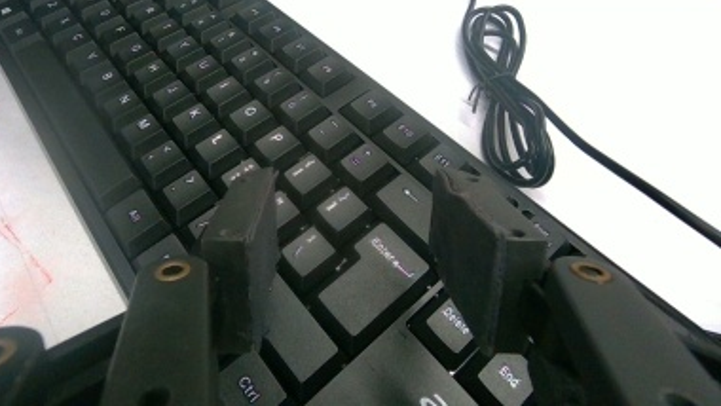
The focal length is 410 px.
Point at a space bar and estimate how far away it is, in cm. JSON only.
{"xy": [110, 181], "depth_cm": 15.5}
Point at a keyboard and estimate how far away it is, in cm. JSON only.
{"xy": [183, 90], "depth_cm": 17.9}
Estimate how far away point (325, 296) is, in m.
0.126
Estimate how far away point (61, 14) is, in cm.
21.6
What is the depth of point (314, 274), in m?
0.131
